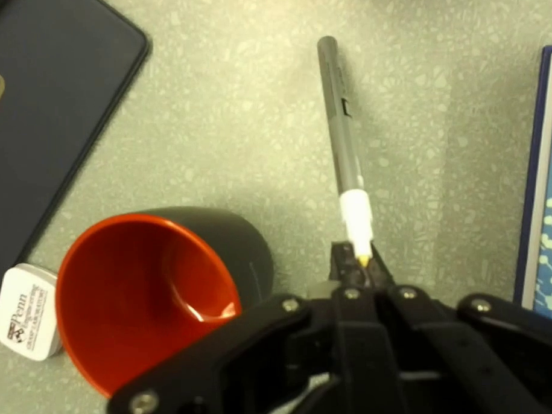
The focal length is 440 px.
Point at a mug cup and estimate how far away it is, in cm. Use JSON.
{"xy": [142, 302], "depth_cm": 25.0}
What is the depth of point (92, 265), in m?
0.20
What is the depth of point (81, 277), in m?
0.20
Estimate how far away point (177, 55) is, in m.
0.25
